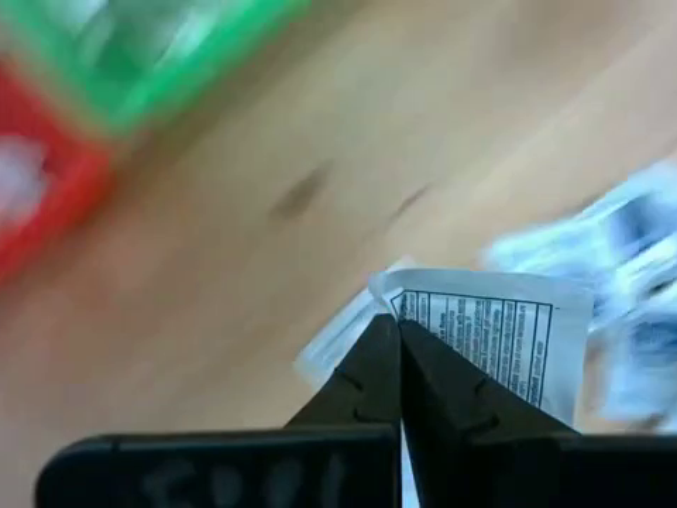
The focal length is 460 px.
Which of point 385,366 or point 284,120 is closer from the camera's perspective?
point 385,366

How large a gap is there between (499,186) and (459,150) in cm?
2.2

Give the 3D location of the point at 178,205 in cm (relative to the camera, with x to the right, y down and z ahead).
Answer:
(-5.5, -1.7, 16.0)

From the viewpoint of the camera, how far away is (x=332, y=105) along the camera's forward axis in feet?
0.542

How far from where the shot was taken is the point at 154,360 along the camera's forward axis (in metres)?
0.161

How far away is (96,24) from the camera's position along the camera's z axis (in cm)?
14.2

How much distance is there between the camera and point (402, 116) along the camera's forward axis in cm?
16.8

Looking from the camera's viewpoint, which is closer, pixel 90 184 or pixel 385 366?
pixel 385 366

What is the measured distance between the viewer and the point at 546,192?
0.578 feet

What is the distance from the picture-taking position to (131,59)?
0.151 m

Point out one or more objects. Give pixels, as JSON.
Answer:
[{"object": "white packet", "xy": [505, 335]}]

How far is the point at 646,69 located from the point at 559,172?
0.190 ft

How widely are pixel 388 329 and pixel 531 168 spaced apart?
113 millimetres

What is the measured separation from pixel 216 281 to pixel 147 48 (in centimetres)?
7.9

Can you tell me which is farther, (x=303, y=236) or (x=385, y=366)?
(x=303, y=236)

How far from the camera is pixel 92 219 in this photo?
0.157 m

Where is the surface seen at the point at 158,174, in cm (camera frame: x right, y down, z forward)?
(-6.1, -2.7, 15.9)

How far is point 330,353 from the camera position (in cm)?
16.6
